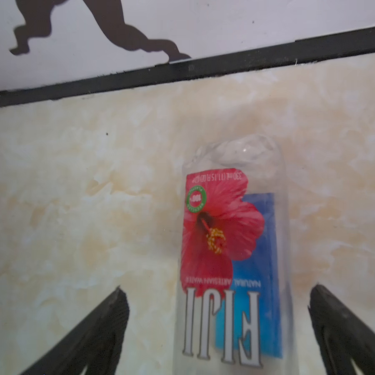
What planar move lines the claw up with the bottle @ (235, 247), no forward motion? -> right: 0.9 centimetres; up: 2.0 centimetres
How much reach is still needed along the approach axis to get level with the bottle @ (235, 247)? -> 0.8 centimetres
